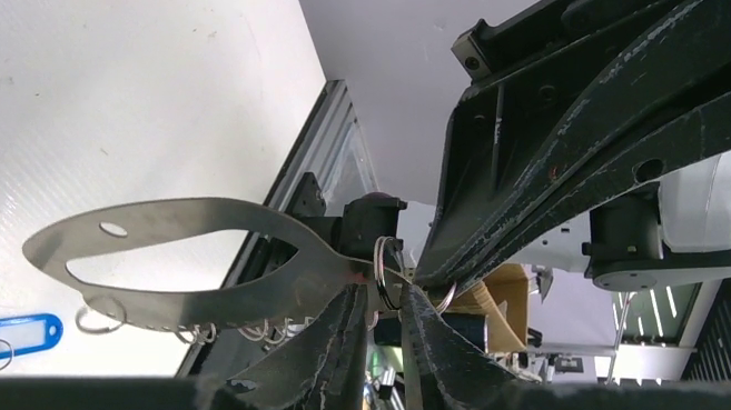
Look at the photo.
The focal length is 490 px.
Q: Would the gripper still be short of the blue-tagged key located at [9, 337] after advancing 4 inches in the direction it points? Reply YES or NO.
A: NO.
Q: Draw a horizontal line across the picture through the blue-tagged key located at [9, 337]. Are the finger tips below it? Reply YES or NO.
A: NO.
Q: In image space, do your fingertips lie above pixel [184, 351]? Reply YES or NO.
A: YES.
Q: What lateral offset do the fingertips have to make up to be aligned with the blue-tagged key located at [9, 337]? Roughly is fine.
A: Around 22 centimeters left.
